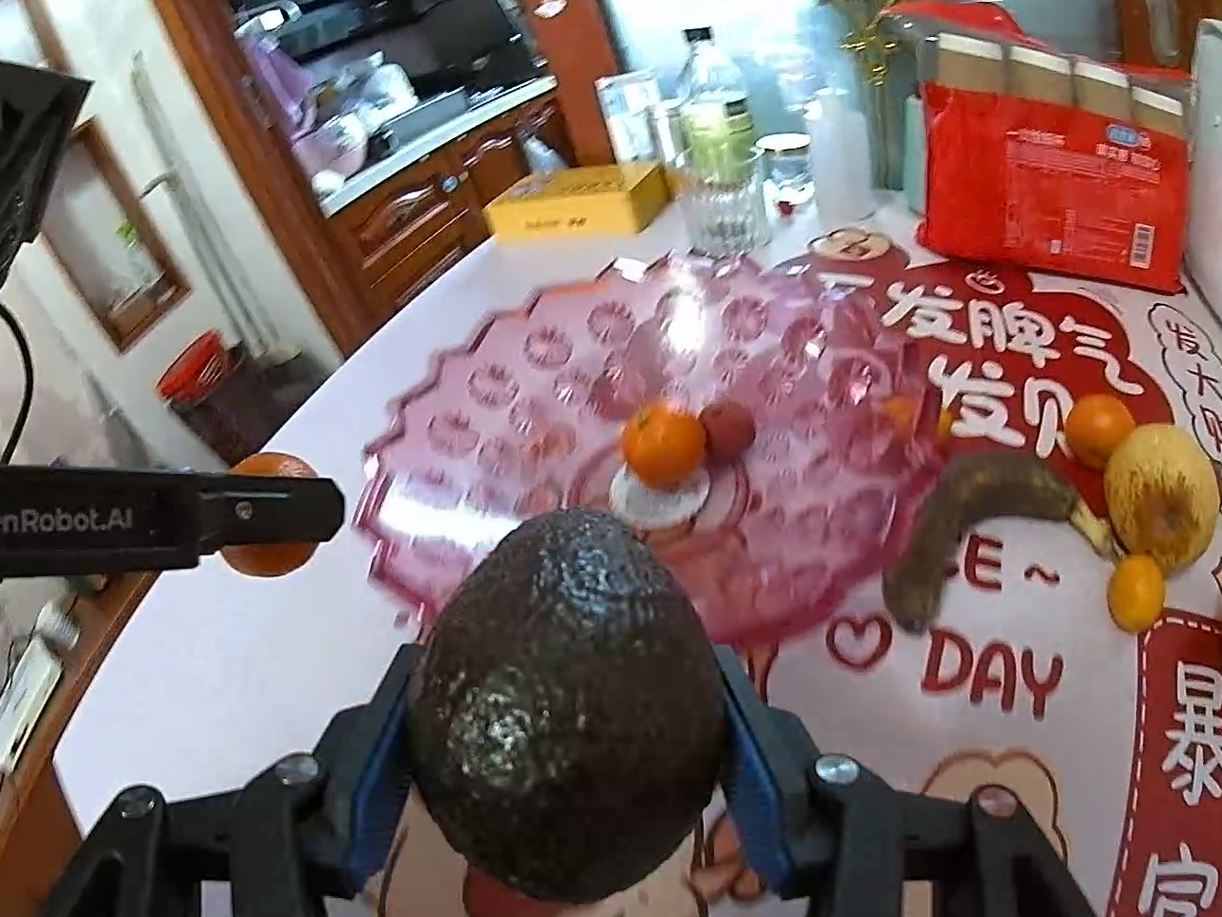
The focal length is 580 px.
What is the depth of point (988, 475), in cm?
21.9
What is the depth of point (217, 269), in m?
1.174
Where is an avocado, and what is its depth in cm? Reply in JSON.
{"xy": [565, 722], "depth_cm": 8.1}
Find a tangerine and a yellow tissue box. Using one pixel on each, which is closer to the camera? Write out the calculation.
Tangerine: at (665, 440), depth ≈ 27.9 cm
Yellow tissue box: at (602, 197), depth ≈ 52.4 cm
Depths: 27.9 < 52.4
Closer to the camera: tangerine
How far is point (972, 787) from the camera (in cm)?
16.5
